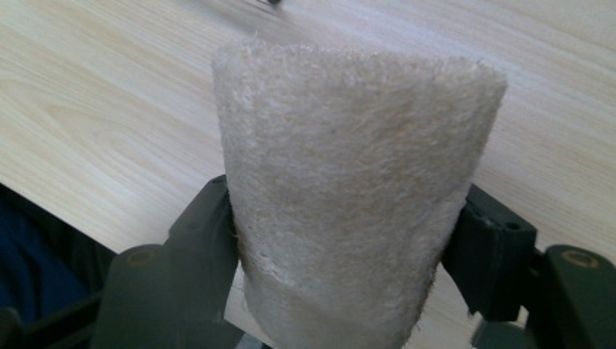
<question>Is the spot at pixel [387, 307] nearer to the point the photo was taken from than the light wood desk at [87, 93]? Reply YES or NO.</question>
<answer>YES</answer>
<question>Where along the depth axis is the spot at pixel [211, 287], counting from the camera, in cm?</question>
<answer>approximately 7.1 cm</answer>
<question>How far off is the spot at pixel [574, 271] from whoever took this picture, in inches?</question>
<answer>approximately 2.4 in</answer>
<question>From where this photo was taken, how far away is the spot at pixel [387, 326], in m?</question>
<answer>approximately 0.079 m</answer>
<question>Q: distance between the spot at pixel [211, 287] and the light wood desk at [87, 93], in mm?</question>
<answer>approximately 189 mm</answer>
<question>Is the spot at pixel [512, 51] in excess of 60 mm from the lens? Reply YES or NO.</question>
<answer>YES</answer>
